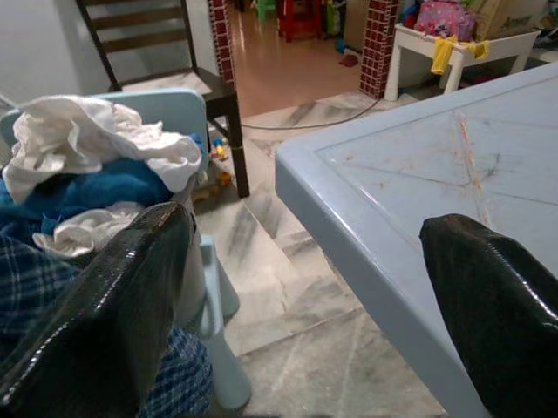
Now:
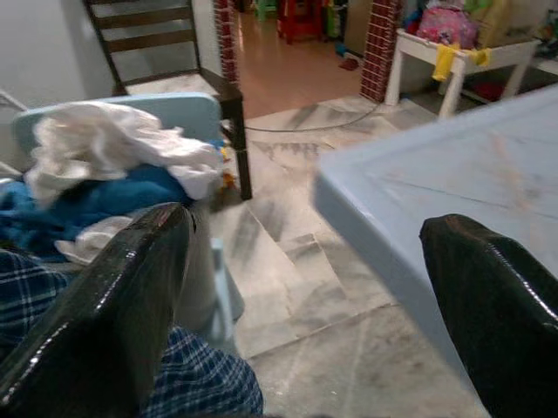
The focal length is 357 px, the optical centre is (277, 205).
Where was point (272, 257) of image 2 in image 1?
[268, 253]
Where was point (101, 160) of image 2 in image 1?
[78, 154]
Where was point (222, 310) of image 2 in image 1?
[212, 305]
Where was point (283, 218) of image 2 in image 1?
[280, 214]
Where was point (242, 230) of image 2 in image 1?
[239, 227]
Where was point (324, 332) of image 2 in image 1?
[319, 327]
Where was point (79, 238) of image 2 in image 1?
[57, 231]
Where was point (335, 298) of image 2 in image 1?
[331, 293]
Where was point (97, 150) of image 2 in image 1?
[73, 144]
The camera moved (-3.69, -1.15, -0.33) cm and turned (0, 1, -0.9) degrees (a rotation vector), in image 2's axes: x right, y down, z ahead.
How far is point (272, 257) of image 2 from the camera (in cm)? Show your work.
Match in image 1: (268, 253)
Lens distortion: small
Without the rotation = (268, 253) rotated by (0, -1, 0.9) degrees = (261, 253)
Disparity in x = 261 − 272 = -11 px
Pixels from centre = 261 − 277 = -16 px
Depth = (focal length × move right − pixels from centre × move ahead) ÷ disparity = (357 × (-3.69) − (-16) × (-0.33)) ÷ (-11) = (-1317.33 − 5.28) ÷ (-11) = -1322.61 ÷ (-11) = 120.2 cm
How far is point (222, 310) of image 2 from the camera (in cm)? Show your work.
Match in image 1: (212, 305)
Lens distortion: small
Without the rotation = (212, 305) rotated by (0, -1, 0.9) degrees = (204, 304)
Disparity in x = 204 − 222 = -18 px
Pixels from centre = 204 − 277 = -73 px
Depth = (focal length × move right − pixels from centre × move ahead) ÷ disparity = (357 × (-3.69) − (-73) × (-0.33)) ÷ (-18) = (-1317.33 − 24.09) ÷ (-18) = -1341.42 ÷ (-18) = 74.5 cm
